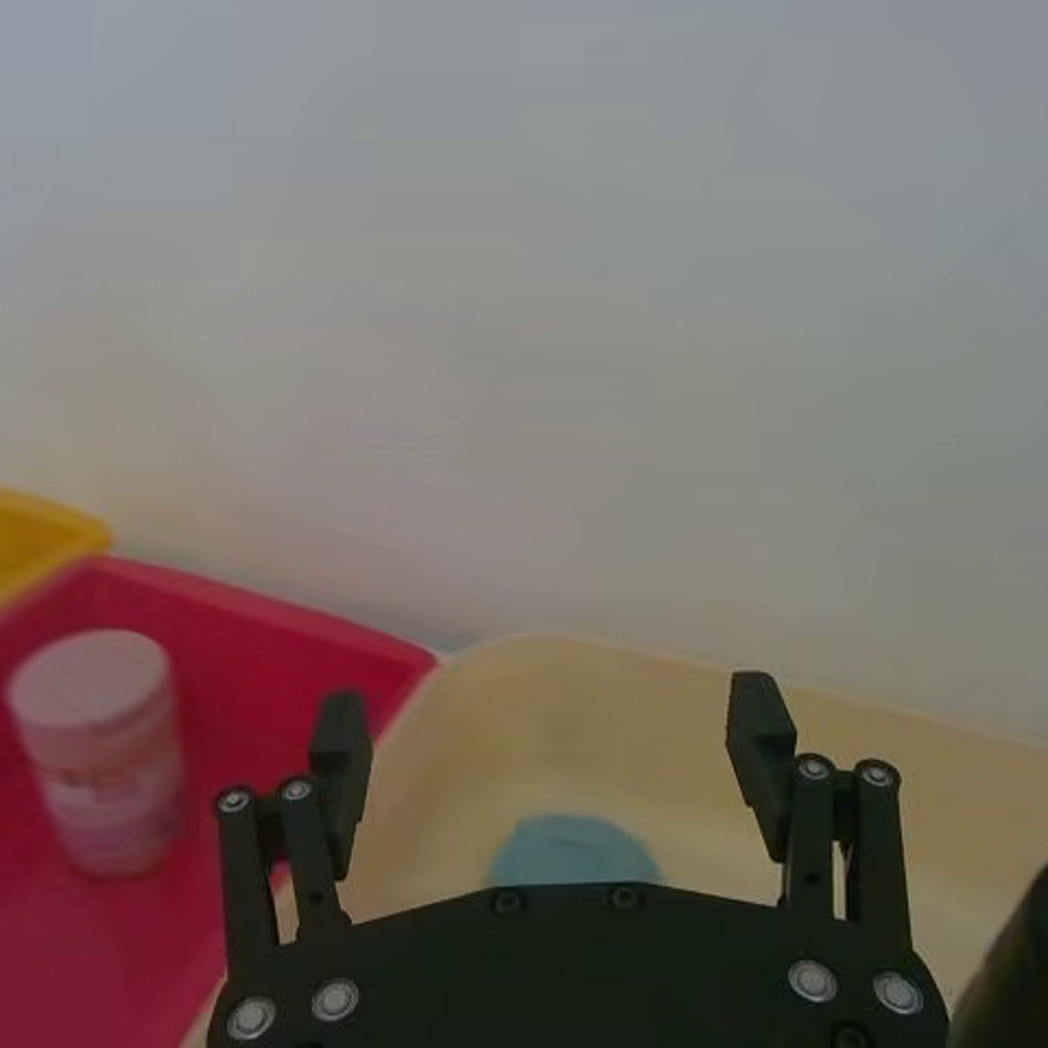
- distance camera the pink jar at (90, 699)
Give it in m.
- 0.280 meters.
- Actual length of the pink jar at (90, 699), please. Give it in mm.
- 88 millimeters.
